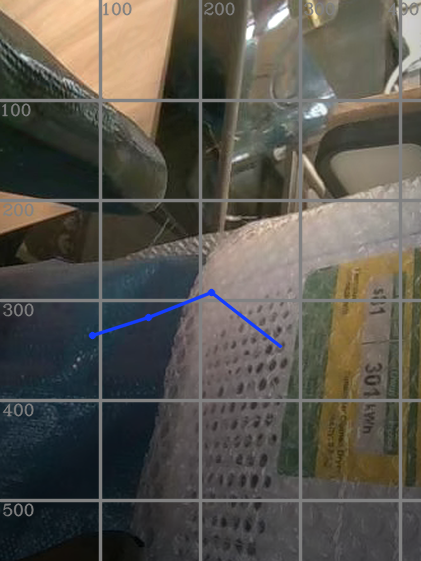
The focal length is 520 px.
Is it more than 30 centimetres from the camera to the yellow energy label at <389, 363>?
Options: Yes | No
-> No
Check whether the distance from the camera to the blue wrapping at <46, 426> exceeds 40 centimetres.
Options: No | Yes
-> No
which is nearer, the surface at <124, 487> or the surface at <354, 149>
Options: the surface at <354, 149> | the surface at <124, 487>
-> the surface at <124, 487>
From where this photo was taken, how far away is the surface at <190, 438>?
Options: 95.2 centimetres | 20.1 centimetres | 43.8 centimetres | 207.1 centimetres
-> 20.1 centimetres
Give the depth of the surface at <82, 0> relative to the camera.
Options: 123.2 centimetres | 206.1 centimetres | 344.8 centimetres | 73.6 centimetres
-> 73.6 centimetres
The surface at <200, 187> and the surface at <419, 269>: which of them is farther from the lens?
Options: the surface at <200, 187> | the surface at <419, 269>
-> the surface at <200, 187>
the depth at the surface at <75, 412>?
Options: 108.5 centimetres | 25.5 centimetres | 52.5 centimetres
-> 25.5 centimetres
